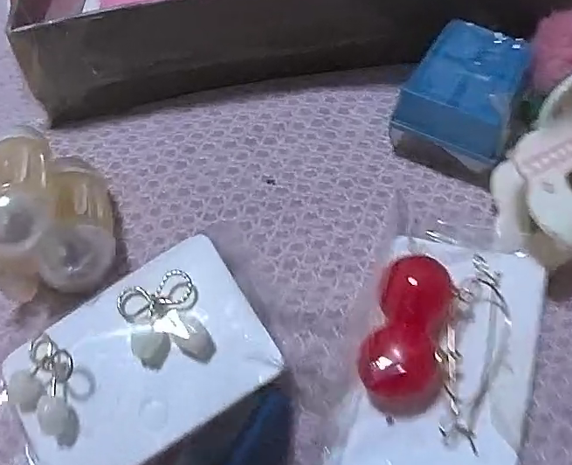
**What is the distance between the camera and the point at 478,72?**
about 5.6 inches

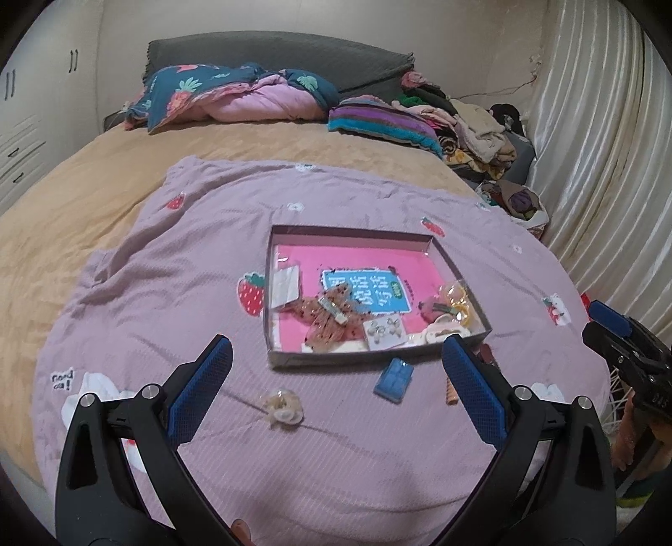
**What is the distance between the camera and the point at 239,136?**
about 35.1 inches

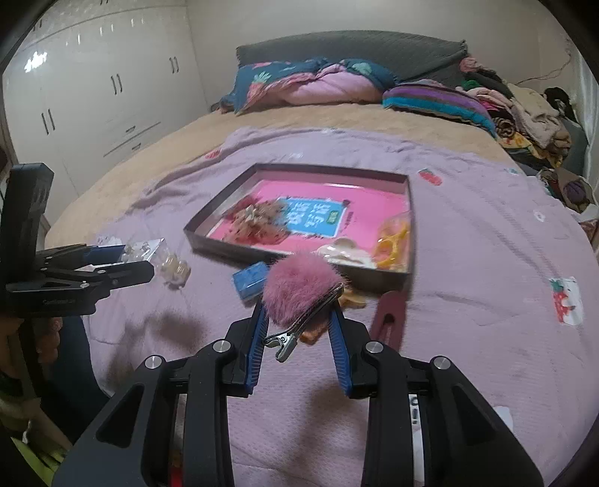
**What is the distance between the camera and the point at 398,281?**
about 8.5 inches

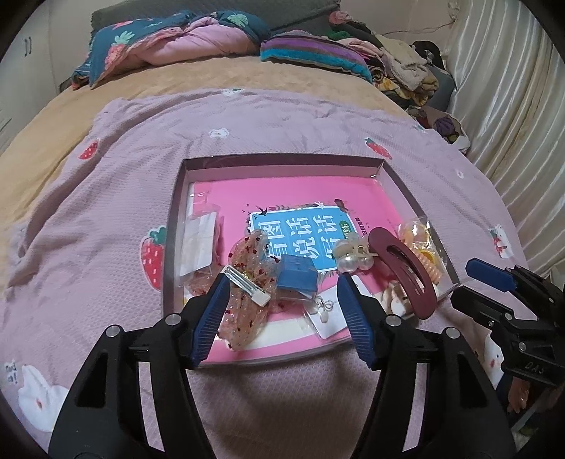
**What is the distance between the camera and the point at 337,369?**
about 6.3 inches

